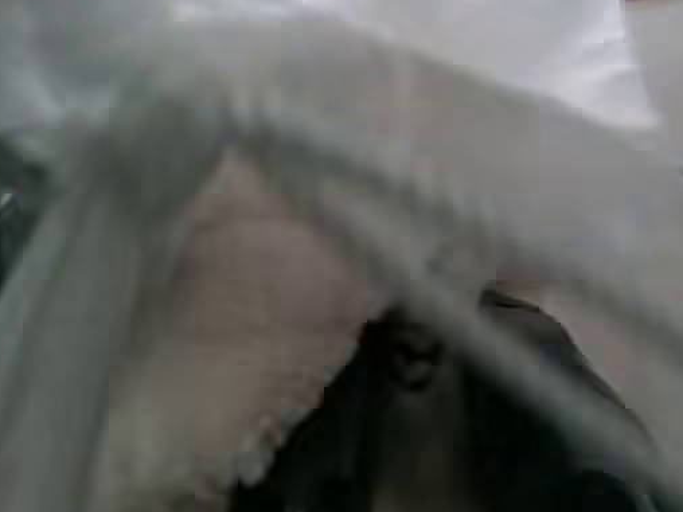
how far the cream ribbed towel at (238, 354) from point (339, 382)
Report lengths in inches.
0.6 inches.
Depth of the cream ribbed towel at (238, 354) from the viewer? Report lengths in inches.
2.7 inches.
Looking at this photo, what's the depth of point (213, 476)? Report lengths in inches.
2.4 inches.
